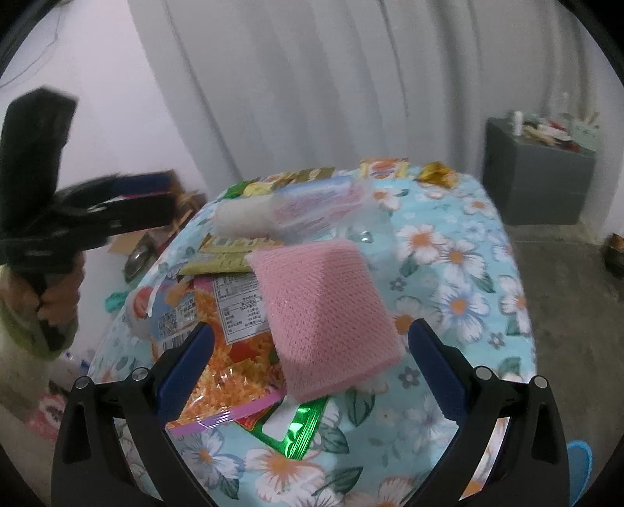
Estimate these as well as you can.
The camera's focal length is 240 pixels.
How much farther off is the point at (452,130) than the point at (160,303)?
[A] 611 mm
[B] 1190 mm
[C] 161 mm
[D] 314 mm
[A] 611 mm
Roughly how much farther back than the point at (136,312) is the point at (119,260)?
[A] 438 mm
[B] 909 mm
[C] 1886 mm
[B] 909 mm
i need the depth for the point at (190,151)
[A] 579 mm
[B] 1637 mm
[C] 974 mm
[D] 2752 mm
[C] 974 mm
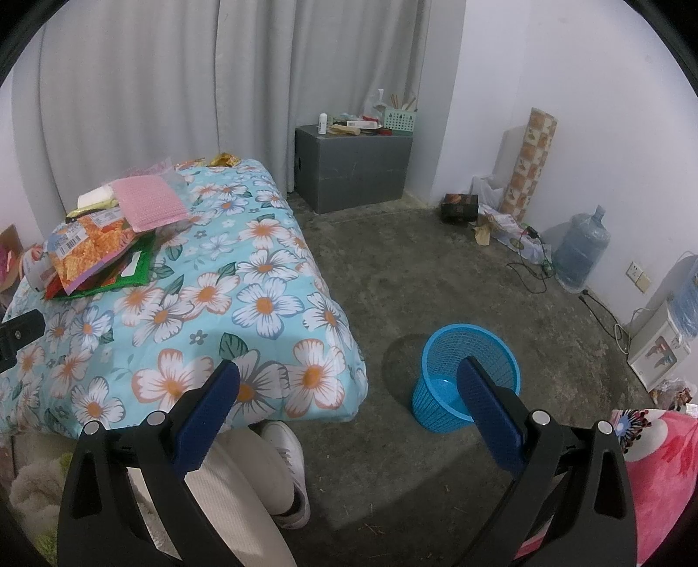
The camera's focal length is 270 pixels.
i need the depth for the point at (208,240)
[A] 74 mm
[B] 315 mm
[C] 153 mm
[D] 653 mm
[B] 315 mm
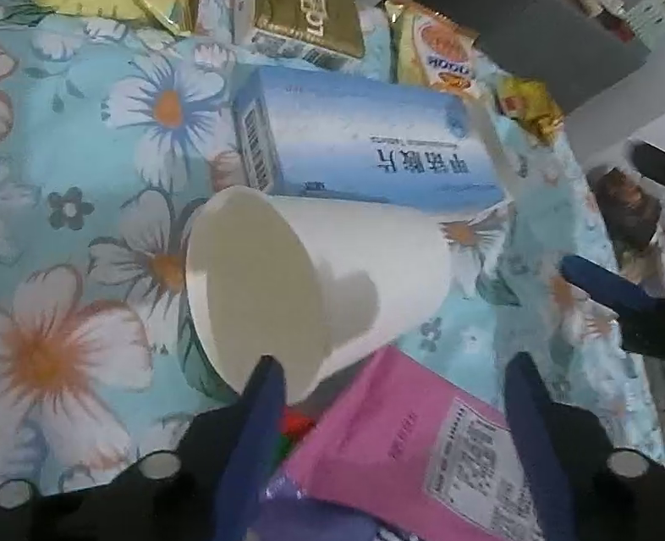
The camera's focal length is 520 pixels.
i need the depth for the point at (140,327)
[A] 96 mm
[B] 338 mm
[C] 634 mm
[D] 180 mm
[D] 180 mm
